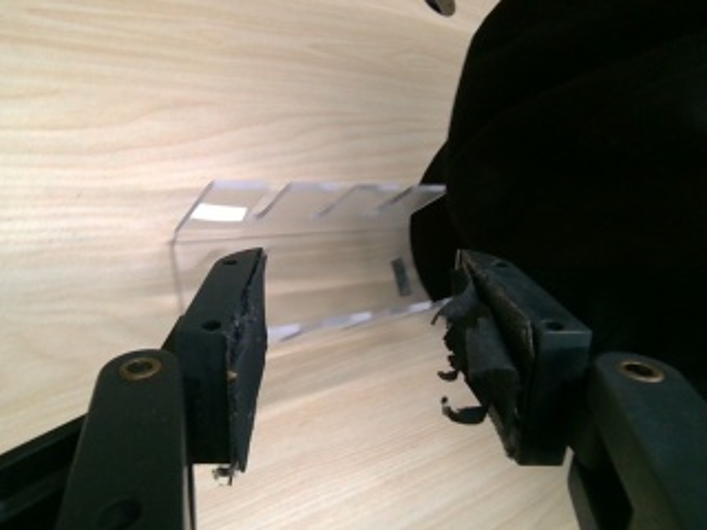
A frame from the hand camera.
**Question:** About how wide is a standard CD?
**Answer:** A standard CD is about 12 centimetres across.

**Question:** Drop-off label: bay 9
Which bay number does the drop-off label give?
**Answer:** Bay 9

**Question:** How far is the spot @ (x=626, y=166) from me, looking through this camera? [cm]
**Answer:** 18.0

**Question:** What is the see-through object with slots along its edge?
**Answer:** A clear plastic rack

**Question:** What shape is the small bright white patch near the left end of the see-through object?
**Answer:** It is roughly a rectangle, slanted a little at the sides.

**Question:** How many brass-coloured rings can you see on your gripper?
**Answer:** Two

